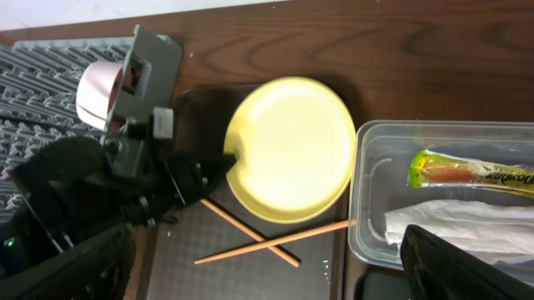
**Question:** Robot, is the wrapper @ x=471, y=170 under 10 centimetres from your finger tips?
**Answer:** No.

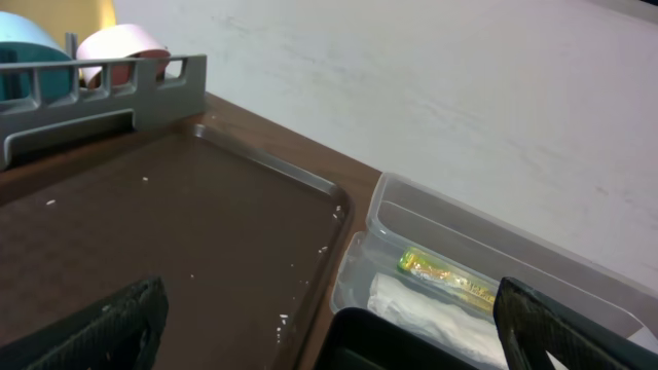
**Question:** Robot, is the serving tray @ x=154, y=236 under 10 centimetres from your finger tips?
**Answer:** No.

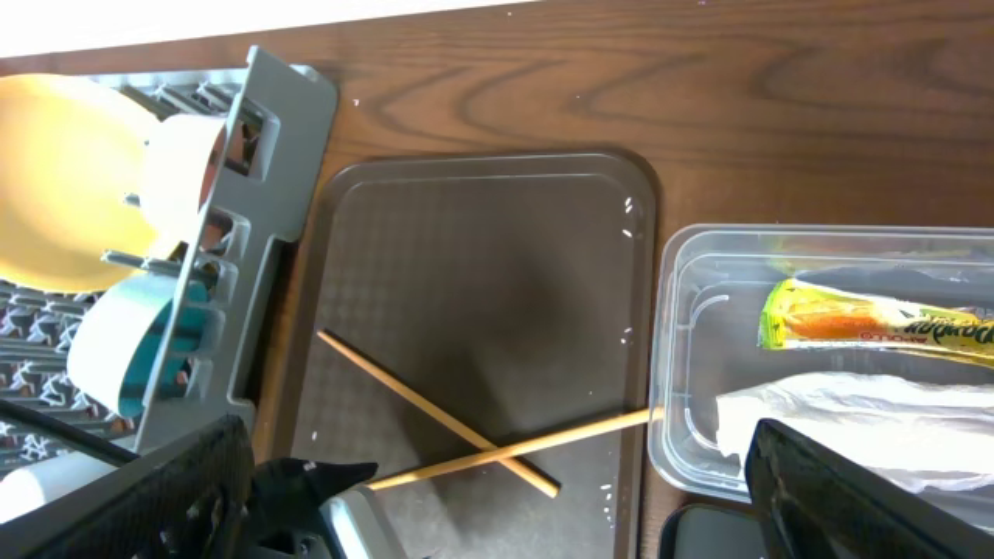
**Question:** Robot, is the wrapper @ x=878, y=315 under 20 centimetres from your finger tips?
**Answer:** No.

